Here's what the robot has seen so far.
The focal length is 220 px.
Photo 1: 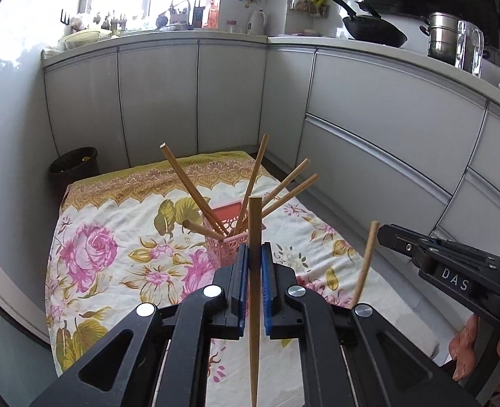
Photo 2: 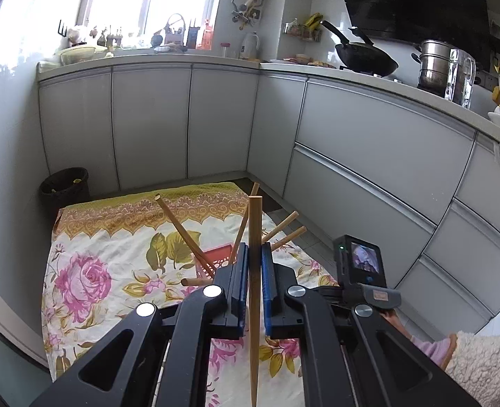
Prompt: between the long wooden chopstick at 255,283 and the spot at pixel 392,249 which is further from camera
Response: the spot at pixel 392,249

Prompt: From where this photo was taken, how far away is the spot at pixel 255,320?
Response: 13.4 centimeters

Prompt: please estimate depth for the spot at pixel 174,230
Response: 51.2 centimeters

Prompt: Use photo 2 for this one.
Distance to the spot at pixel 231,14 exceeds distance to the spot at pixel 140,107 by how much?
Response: 32.5 centimeters

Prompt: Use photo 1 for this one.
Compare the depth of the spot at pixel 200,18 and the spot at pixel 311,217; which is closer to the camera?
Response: the spot at pixel 311,217

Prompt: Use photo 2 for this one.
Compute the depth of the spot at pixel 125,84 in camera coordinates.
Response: 76.0 centimeters

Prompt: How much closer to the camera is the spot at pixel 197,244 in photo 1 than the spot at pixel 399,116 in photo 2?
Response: 12.9 centimeters

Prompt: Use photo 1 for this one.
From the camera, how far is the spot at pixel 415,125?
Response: 49.6 centimeters

